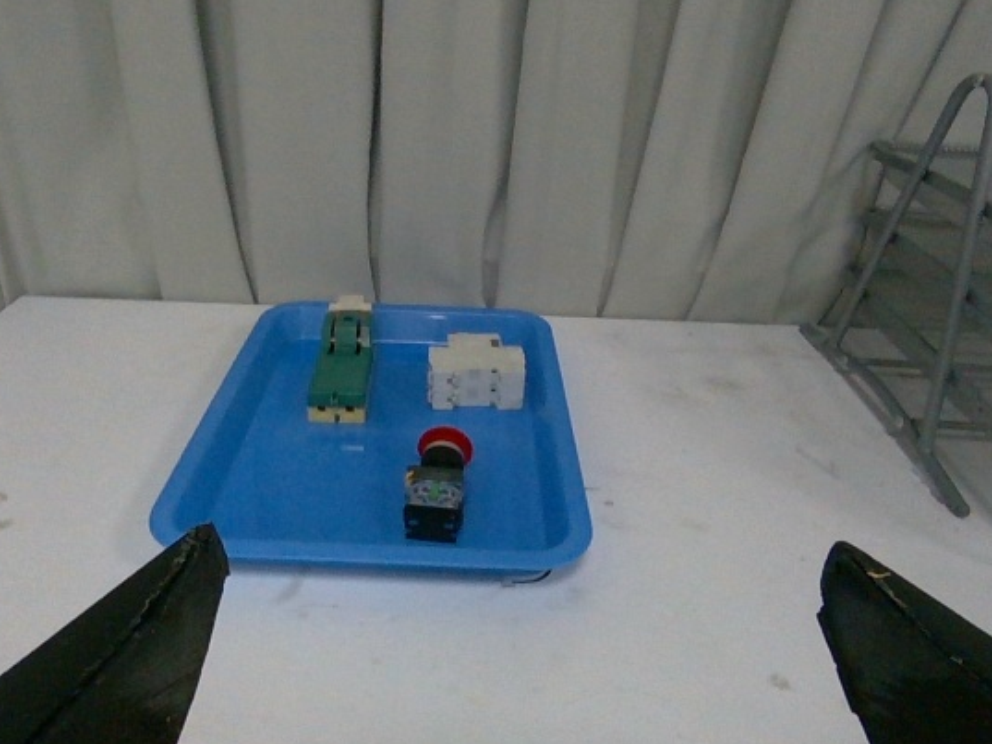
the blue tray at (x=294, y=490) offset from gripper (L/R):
111 millimetres to the left
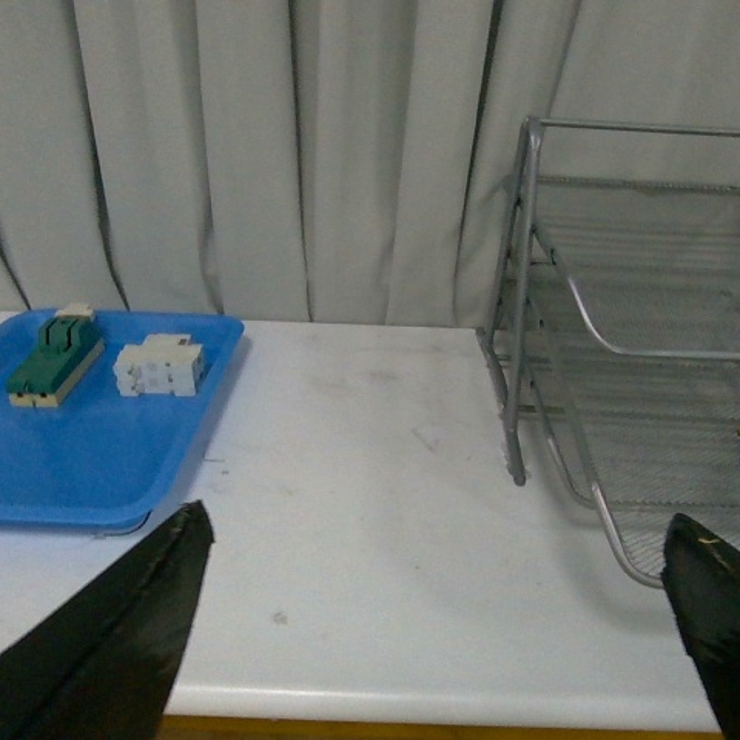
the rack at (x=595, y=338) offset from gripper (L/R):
130 millimetres to the right
